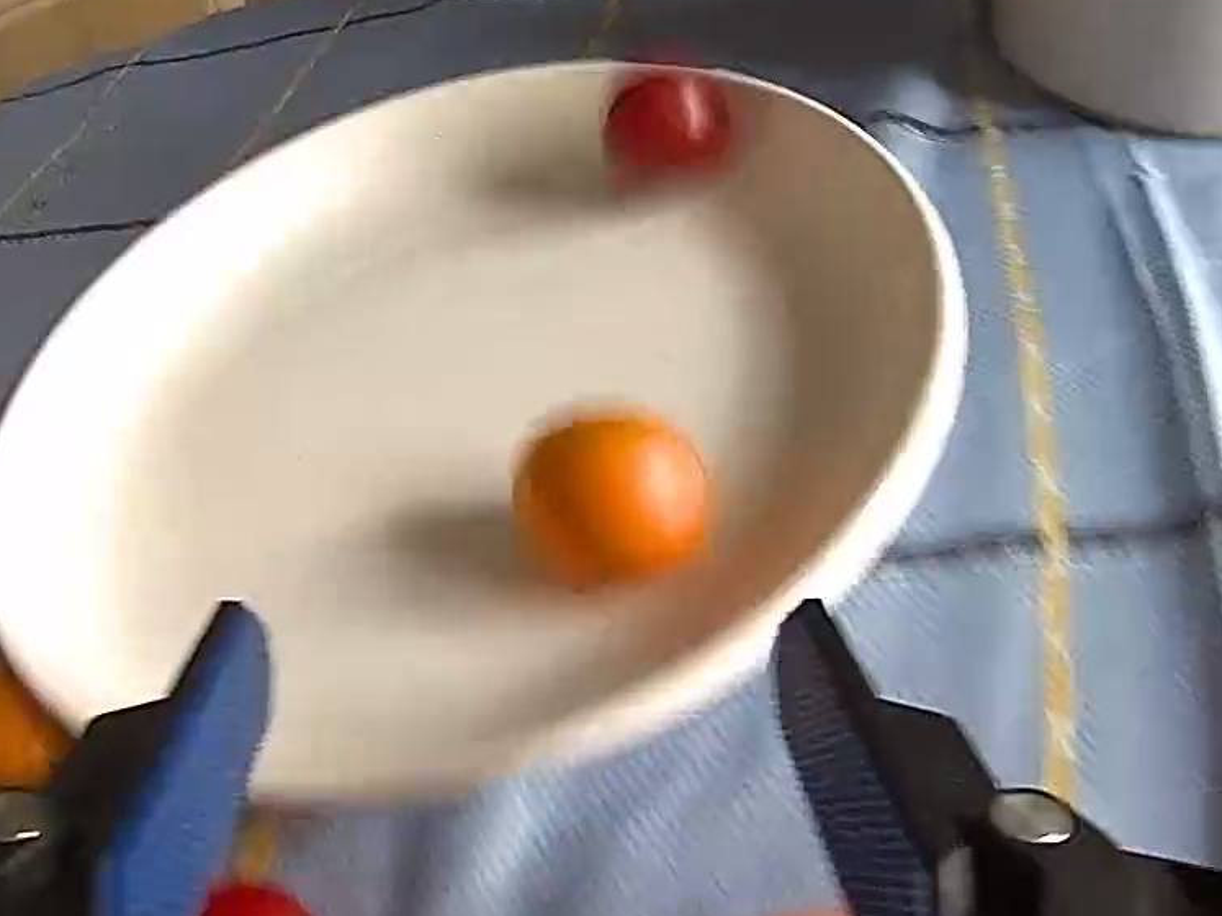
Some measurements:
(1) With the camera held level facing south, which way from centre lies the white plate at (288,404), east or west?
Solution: east
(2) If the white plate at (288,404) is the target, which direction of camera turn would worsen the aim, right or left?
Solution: right
